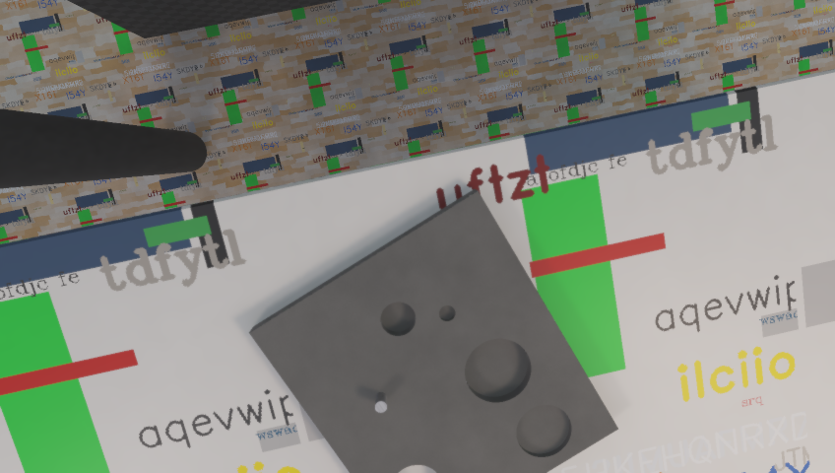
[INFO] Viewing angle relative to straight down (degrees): 10 degrees
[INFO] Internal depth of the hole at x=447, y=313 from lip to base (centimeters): 0.4 cm
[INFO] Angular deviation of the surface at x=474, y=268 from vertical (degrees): 90 degrees
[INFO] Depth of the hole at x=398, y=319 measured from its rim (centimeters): 0.9 cm
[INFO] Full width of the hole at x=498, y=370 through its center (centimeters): 4.8 cm
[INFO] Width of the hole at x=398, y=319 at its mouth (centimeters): 2.5 cm
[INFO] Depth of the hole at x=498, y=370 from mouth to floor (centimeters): 0.9 cm
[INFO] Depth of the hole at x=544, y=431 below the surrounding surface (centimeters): 0.5 cm
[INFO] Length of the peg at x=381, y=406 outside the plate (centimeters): 1.4 cm
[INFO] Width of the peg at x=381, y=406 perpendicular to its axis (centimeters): 0.8 cm
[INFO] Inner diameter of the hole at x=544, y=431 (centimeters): 4.2 cm
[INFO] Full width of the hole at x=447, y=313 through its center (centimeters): 1.2 cm
